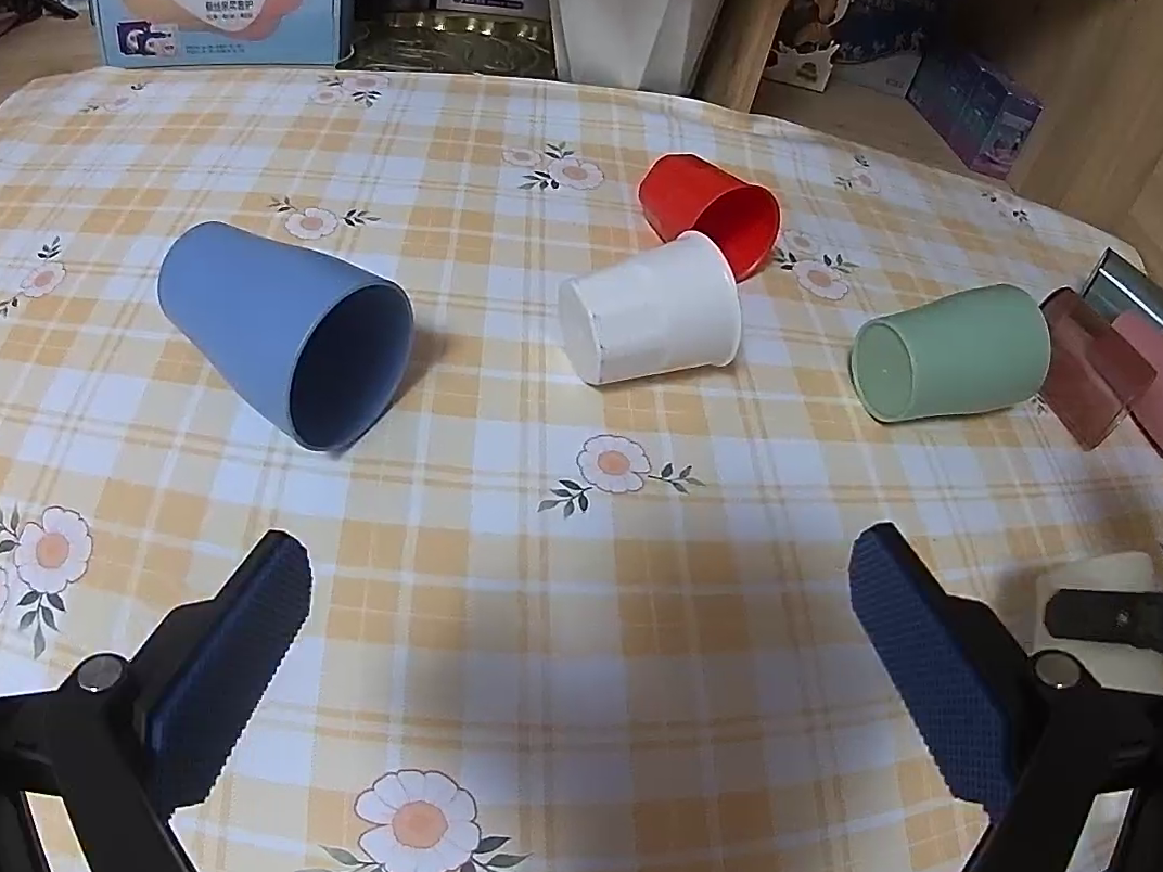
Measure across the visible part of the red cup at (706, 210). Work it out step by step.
Real span ≈ 8.5 cm
Edges: (644, 177), (772, 245)
Span in the image = √((772 − 644)² + (245 − 177)²) = 145 px
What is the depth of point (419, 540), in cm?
23.8
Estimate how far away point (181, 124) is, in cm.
41.4
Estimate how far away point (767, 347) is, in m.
0.350
